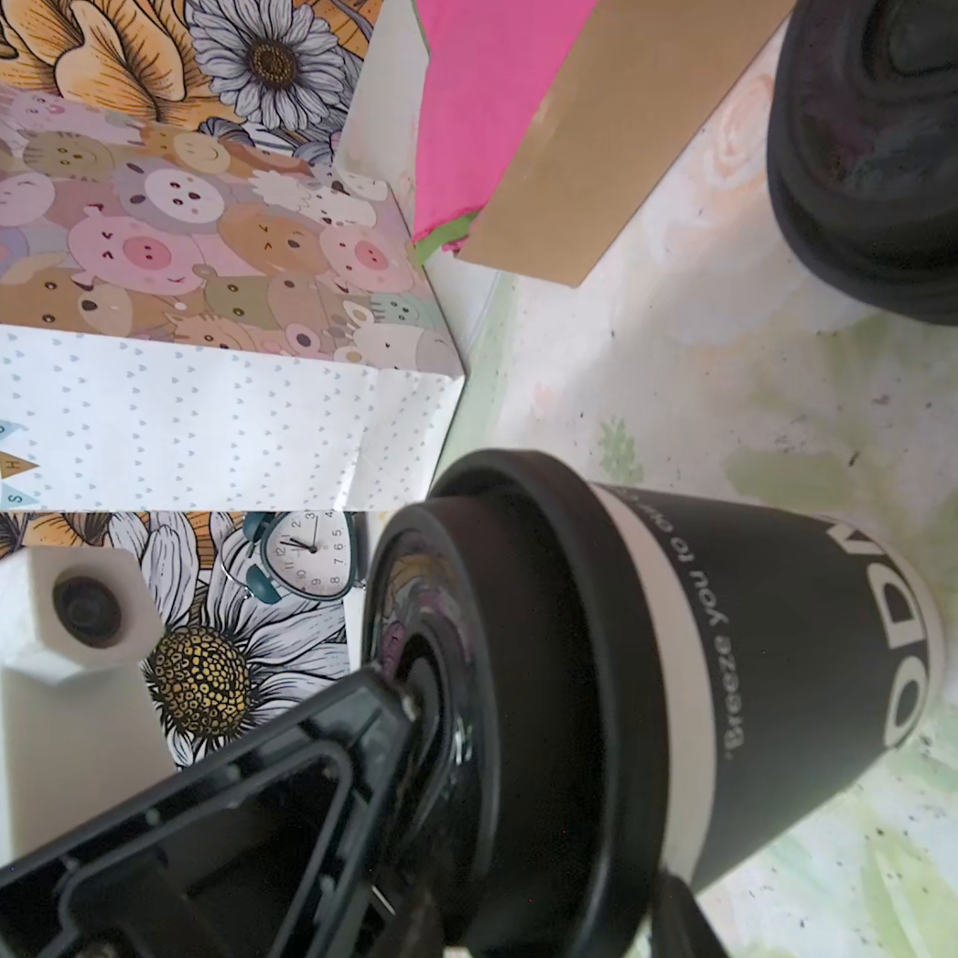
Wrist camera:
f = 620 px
If a wiper moved leftward across the whole photo, which would it pass later, the dark paper cup near column 798, row 661 or the round black lid near column 542, row 718? -> The round black lid.
Gust hitting the dark paper cup near column 798, row 661 on its centre-facing side: would it move right or left in the photo? -> Right.
